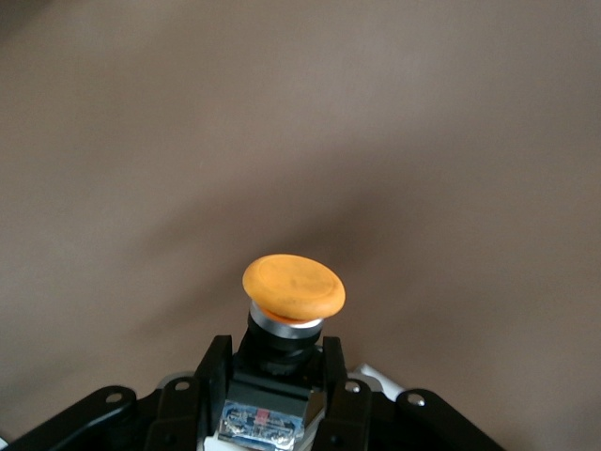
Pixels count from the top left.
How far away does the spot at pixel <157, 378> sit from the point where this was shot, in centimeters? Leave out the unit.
52.8
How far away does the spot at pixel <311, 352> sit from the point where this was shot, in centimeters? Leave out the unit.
14.6
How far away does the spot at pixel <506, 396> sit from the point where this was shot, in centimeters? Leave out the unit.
47.9
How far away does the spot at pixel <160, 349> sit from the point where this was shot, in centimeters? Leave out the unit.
51.4
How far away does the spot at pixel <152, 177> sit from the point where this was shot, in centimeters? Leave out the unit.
44.7
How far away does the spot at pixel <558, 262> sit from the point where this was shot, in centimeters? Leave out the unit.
42.5
